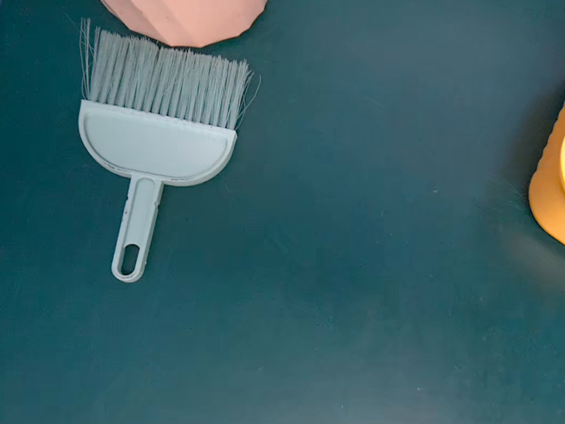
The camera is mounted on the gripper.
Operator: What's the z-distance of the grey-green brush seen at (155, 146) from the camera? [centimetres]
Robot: 32.8cm
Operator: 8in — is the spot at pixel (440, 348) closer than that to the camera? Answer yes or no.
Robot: No
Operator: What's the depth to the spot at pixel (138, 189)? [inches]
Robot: 12.5in
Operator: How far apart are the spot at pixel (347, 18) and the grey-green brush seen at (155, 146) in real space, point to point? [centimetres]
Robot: 21.1cm
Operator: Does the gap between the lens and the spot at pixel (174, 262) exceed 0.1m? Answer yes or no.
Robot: Yes
